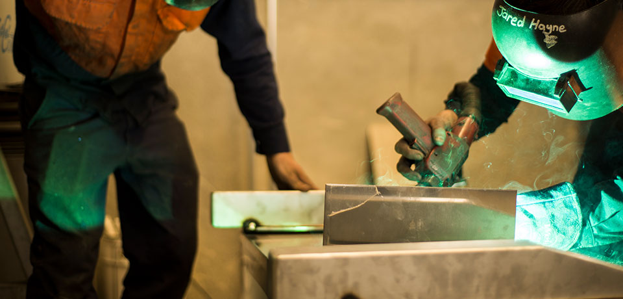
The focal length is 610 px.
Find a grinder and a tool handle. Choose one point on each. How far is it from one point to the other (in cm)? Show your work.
Grinder: pixel (422, 142), depth ~ 114.4 cm
Tool handle: pixel (407, 123), depth ~ 112.7 cm
Offset in the image plane ~ 4.5 cm
Depth offset = 114.4 - 112.7 = 1.7 cm
Distance = sqrt(offset in the image plane**2 + depth offset**2) = sqrt(4.5**2 + 1.7**2) = 4.8 cm
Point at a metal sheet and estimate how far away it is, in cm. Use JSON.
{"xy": [416, 214], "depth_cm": 101.2}
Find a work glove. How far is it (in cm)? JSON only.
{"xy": [440, 126], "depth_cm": 116.7}
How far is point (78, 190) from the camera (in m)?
1.529
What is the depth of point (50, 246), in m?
1.458
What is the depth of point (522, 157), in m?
1.248
